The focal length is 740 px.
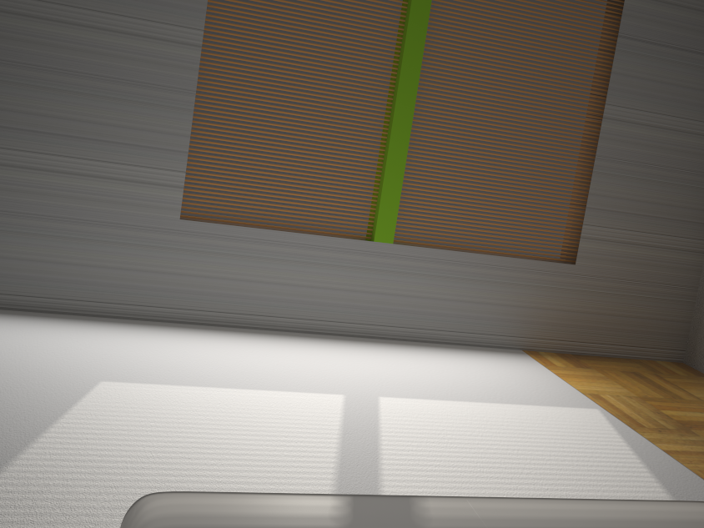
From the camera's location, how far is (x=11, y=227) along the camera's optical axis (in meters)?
4.40

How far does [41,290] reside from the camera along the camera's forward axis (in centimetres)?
451

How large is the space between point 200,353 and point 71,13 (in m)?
2.10

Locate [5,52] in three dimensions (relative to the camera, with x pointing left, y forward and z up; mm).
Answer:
(1984, 4192, 1208)

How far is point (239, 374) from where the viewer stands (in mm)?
4007

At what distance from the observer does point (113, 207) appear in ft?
14.8

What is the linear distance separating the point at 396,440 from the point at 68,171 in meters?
2.52

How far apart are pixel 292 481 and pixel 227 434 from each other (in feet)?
1.50

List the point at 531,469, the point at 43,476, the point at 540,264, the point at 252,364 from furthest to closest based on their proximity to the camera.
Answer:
the point at 540,264
the point at 252,364
the point at 531,469
the point at 43,476

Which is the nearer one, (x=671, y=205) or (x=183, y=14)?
(x=183, y=14)

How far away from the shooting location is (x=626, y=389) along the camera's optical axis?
4.78 meters

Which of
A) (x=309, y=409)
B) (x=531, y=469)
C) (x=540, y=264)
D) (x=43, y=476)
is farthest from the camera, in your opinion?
(x=540, y=264)

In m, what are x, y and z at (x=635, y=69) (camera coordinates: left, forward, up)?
(-2.01, 5.12, 1.38)

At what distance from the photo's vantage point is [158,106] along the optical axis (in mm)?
4440

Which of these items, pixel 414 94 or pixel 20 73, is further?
pixel 414 94

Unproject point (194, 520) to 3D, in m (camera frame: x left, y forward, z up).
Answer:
(0.33, 1.58, -0.53)

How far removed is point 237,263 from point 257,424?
1.57 meters

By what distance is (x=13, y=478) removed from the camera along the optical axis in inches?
104

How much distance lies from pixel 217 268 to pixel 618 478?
264cm

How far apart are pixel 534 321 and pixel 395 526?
3.87 metres

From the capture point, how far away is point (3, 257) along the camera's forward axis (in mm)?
4425

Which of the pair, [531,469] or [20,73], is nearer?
[531,469]

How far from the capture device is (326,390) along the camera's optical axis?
3.95 metres
